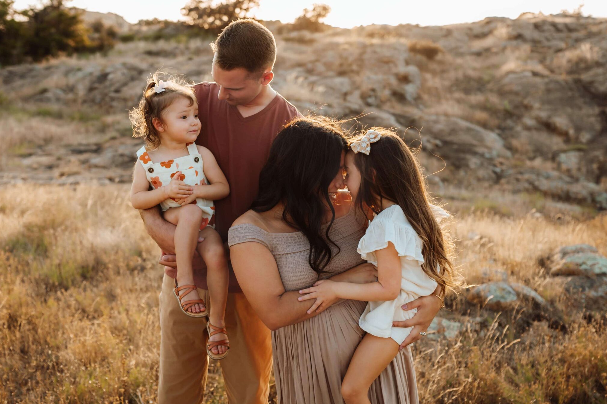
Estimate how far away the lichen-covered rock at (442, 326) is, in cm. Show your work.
Opposite edges: (427, 328), (462, 328)
True size ≈ 33.0 cm
Size in the image = 462 - 427 = 35 px
Focal length ≈ 440 px
Distance from the camera = focal length * true size / size in the image = 440 * 33.0 / 35 = 414.9 cm
